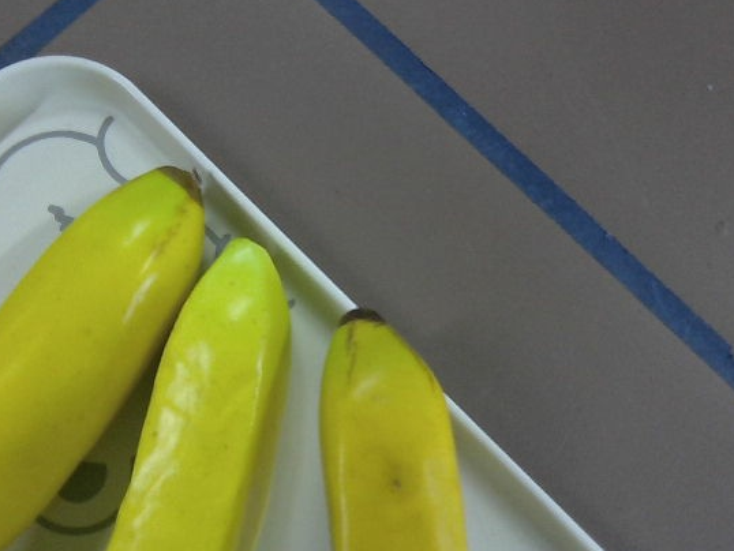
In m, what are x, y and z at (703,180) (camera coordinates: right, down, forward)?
(0.111, -0.031, 0.211)

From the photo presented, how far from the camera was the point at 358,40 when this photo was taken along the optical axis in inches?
8.48

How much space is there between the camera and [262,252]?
181 millimetres

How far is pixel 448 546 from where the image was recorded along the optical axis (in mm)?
141

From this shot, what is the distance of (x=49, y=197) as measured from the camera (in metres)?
0.200

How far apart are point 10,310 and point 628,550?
0.615 feet

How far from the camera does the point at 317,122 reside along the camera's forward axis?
0.688ft

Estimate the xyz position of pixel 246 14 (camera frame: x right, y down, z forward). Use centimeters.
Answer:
(-4.1, -8.9, 21.5)

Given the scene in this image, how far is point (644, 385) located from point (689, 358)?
1.7 cm

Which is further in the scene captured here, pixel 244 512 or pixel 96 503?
pixel 96 503

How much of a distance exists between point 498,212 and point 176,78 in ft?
0.377

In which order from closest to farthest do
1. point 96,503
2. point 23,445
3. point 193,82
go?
point 23,445 < point 96,503 < point 193,82

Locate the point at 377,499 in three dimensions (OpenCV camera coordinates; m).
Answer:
(0.002, 0.050, 0.142)

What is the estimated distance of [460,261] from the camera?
0.668 ft

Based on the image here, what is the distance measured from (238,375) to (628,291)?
4.95 inches

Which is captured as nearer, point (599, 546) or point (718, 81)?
point (599, 546)

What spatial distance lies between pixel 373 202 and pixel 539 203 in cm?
5.4

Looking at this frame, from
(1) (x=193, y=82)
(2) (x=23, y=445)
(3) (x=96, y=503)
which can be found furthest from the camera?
(1) (x=193, y=82)

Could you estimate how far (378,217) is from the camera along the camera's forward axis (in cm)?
20.5

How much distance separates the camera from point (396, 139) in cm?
21.0

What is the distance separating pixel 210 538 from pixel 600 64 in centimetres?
19.0

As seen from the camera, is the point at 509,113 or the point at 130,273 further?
the point at 509,113

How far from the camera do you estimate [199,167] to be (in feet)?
0.646
